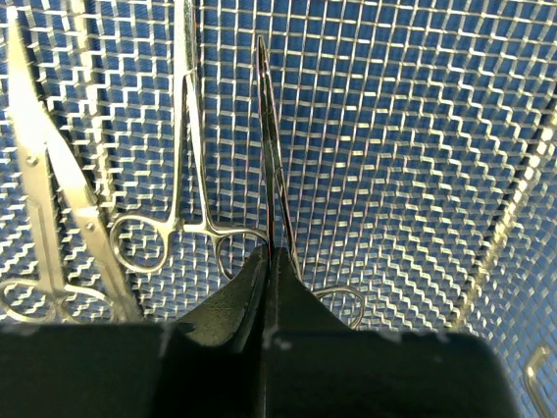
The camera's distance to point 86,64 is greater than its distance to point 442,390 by 0.092 metres.
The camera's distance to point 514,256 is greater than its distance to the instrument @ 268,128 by 0.028 metres.
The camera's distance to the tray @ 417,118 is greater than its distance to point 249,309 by 0.041 metres.
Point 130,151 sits 0.137 metres from the camera.
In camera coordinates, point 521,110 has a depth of 0.125 metres.
